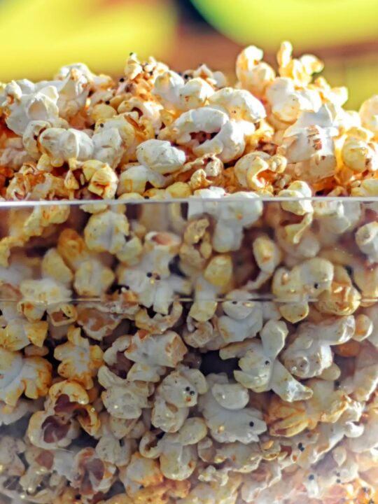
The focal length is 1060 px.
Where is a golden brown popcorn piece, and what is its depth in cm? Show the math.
Position in the image: (78, 358)
Opposite edges: (68, 328), (88, 388)
Apparent span = √((88 - 68)² + (388 - 328)²) = 63 px
Real span ≈ 2.1 cm
Depth = focal length × real span / apparent span = 1060 × 2.1 / 63 = 35.3 cm
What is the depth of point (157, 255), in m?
0.343
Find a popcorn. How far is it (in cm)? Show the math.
Position in the image: (267, 364)
Opposite edges: (247, 340), (293, 400)
Apparent span = √((293 - 247)² + (400 - 340)²) = 76 px
Real span ≈ 2.6 cm
Depth = focal length × real span / apparent span = 1060 × 2.6 / 76 = 36.3 cm
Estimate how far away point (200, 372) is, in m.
0.359
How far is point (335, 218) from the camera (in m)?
0.344
